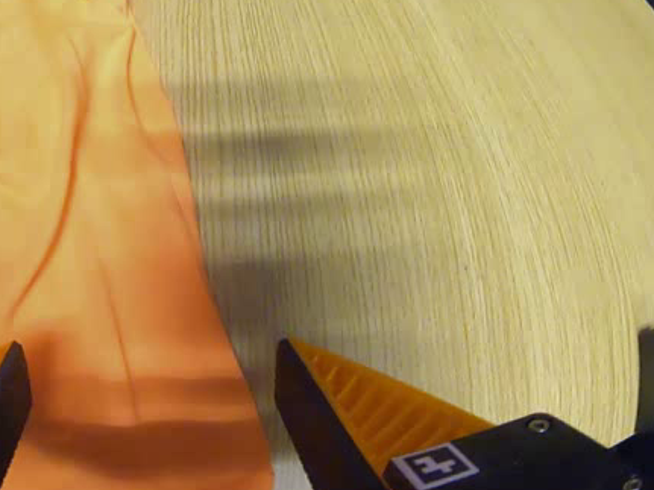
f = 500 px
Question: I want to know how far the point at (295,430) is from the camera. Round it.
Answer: That's 14 cm.

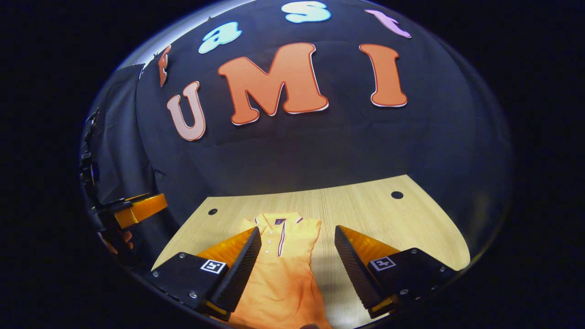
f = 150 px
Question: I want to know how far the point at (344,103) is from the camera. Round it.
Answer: That's 41 cm.

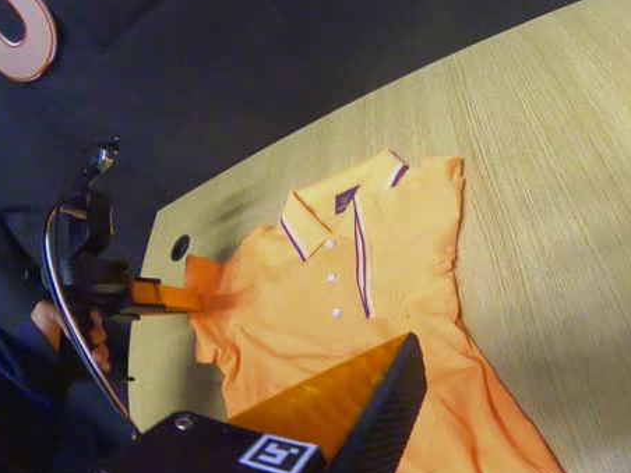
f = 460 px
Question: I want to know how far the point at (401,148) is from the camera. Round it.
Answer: That's 51 cm.

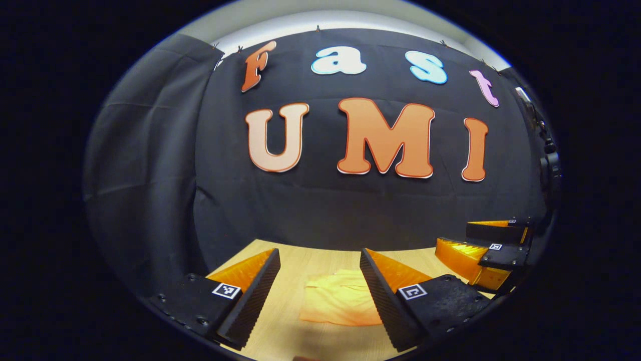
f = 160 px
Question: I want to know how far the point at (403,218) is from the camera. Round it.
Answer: That's 59 cm.

